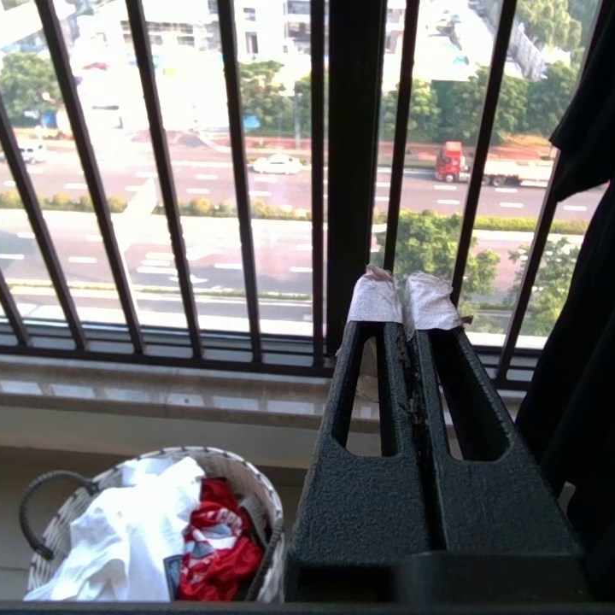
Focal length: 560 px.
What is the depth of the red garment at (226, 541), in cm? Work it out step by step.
Actual size ≈ 7.6 cm
Endpoints: (185, 537), (255, 545)
Size in the image = √((255 − 185)² + (545 − 537)²) = 70 px
Distance from the camera = focal length × actual size / size in the image = 560 × 7.6 / 70 = 60.8 cm
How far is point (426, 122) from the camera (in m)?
0.92
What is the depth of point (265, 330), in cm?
124.9
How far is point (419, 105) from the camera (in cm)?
89.9
